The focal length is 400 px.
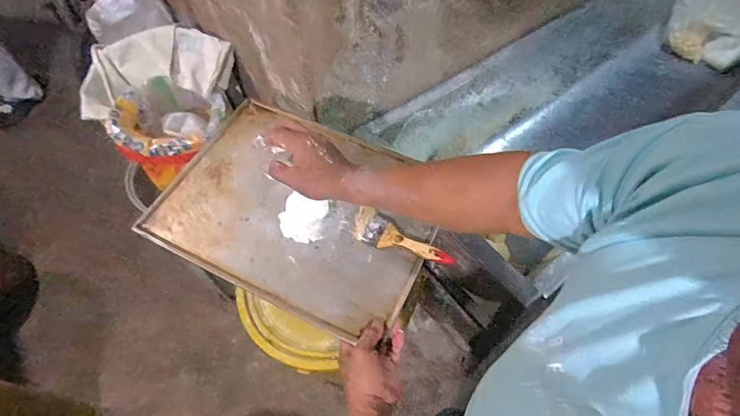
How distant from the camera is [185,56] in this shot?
1117 mm

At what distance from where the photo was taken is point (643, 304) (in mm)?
228

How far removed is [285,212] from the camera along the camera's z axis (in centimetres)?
69.0

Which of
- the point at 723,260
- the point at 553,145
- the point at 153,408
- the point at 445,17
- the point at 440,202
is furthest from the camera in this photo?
the point at 153,408

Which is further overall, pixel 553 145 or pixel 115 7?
pixel 115 7

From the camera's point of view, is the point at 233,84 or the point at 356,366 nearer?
the point at 356,366

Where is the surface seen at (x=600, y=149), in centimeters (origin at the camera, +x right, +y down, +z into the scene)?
(20.6, -5.3, 34.3)

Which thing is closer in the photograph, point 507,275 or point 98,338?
point 507,275

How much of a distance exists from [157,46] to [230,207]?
683mm

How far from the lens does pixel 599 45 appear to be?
4.203 feet

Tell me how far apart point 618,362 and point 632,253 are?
7.1 centimetres

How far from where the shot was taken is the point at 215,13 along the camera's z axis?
1.08 meters

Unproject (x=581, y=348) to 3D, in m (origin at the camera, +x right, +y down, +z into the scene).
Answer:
(0.142, 0.094, 0.261)

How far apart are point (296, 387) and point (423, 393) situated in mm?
442

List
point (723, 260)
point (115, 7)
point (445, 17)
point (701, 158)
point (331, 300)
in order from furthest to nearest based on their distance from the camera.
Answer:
1. point (115, 7)
2. point (445, 17)
3. point (331, 300)
4. point (701, 158)
5. point (723, 260)

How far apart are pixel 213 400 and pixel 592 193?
4.918 feet

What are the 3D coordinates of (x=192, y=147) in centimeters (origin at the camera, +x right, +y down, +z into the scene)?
(-43.4, -15.0, 100.6)

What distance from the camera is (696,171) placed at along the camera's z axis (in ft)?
0.76

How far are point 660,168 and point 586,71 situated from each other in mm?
1273

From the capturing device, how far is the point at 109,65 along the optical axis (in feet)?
3.62

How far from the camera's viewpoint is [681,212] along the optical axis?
230 mm

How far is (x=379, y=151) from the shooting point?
72.8cm

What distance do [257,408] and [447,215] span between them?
4.058ft
